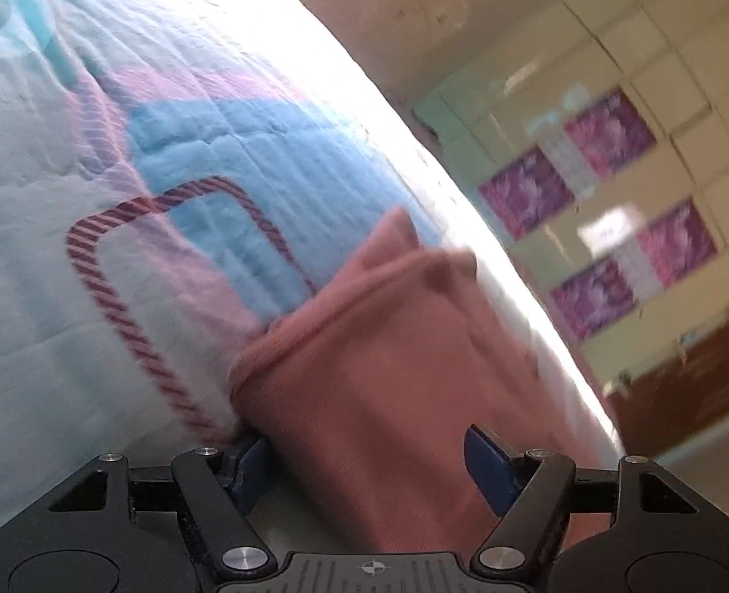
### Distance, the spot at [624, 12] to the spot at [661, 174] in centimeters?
Approx. 99 centimeters

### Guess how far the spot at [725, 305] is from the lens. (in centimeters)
Approx. 210 centimeters

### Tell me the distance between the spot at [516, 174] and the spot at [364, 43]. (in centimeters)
Approx. 140 centimeters

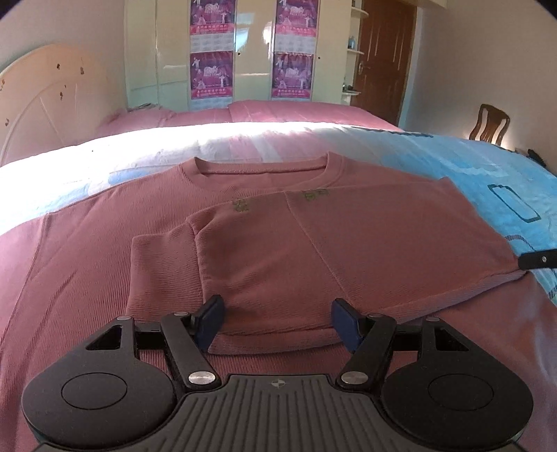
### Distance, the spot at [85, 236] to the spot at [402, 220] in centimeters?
Approx. 28 centimeters

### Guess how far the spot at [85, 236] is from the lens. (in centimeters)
Approx. 17 centimeters

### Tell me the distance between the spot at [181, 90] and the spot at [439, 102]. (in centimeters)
Approx. 301 centimeters

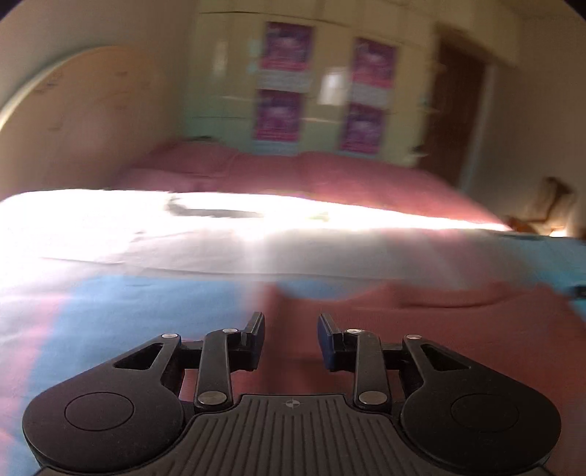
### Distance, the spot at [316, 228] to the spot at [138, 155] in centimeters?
Approx. 127 centimeters

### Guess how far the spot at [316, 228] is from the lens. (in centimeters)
Approx. 32 centimeters

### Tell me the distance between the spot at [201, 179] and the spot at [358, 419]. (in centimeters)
Approx. 119 centimeters

